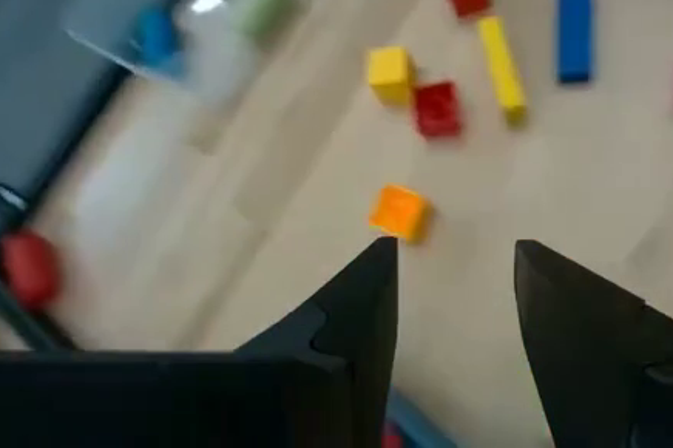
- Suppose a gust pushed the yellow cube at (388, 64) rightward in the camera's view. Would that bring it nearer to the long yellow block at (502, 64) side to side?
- Yes.
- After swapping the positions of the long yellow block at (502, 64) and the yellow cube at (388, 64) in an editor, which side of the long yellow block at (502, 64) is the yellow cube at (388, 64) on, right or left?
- Right.
